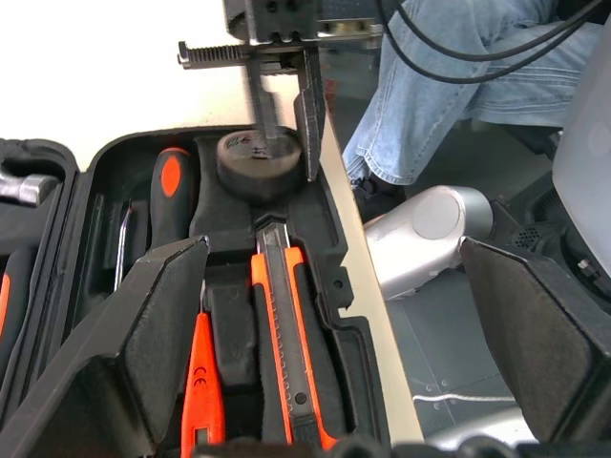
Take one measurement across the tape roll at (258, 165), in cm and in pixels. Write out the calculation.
Actual size ≈ 5.0 cm
Edge pixels: (217, 170), (300, 161)
Size in the image = sqrt((300 - 217)^2 + (170 - 161)^2) = 83 px
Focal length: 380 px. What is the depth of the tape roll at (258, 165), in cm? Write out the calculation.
Depth = focal length * actual size / size in the image = 380 * 5.0 / 83 = 22.9 cm
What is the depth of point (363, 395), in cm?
16.8
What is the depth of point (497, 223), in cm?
40.9
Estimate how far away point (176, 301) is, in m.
0.08
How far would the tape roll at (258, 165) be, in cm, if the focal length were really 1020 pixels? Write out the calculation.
Depth = focal length * actual size / size in the image = 1020 * 5.0 / 83 = 61.4 cm
